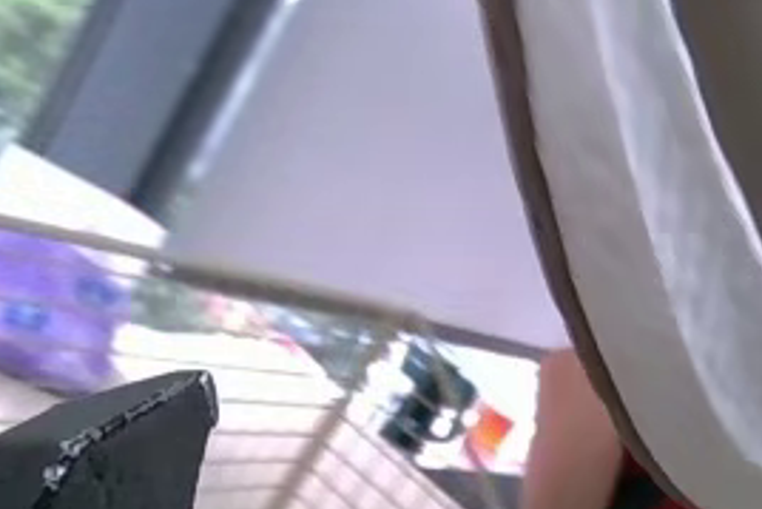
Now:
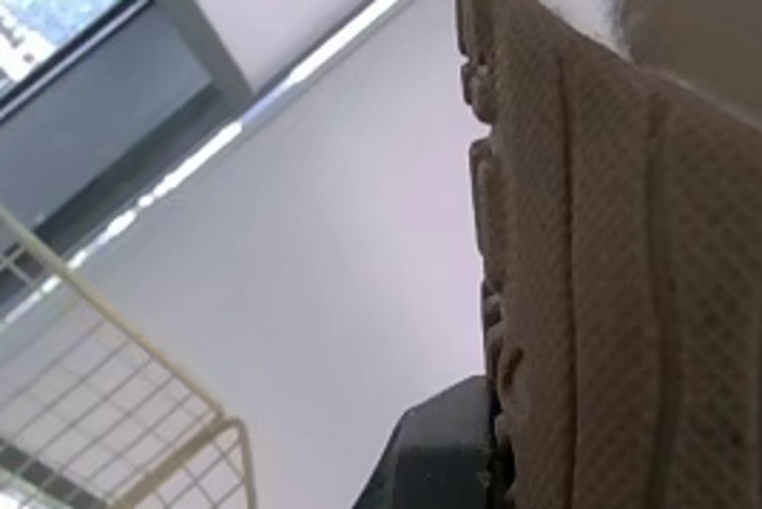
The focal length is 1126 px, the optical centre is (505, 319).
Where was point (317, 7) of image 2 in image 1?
out of view
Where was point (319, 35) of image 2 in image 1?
out of view
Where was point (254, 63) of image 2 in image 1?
out of view
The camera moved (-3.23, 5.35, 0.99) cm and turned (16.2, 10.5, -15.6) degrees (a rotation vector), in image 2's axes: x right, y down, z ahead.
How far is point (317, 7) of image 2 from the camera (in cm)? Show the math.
In image 1: out of view, so can't triangulate
Depth: about 114.2 cm
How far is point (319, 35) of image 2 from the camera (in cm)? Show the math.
In image 1: out of view, so can't triangulate
Depth: about 116.4 cm
